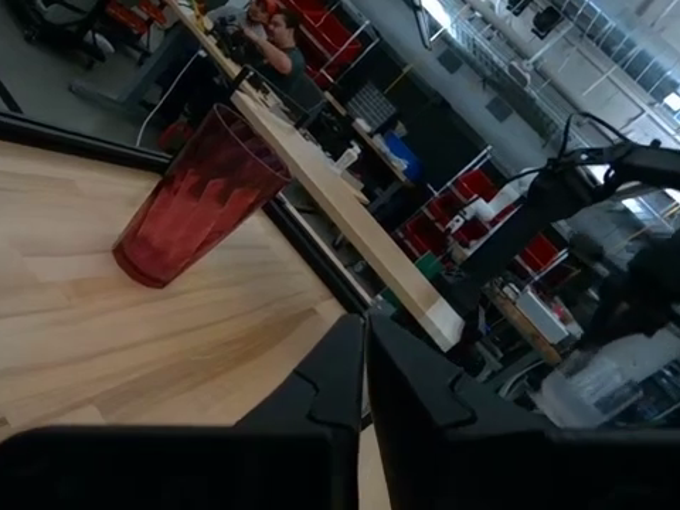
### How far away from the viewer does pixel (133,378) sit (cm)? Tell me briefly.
Measured from the camera, pixel (133,378) is 32.3 cm away.

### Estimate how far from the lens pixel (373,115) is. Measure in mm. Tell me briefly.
Measured from the camera, pixel (373,115) is 4571 mm away.

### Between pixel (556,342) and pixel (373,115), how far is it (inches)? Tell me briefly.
From pixel (373,115) to pixel (556,342) it is 116.9 in.

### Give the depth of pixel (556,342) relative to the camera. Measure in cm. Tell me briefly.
The range from the camera to pixel (556,342) is 236.0 cm.

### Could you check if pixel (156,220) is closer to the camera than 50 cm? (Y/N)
Y

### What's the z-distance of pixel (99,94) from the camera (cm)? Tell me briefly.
From where the picture was taken, pixel (99,94) is about 297.2 cm away.

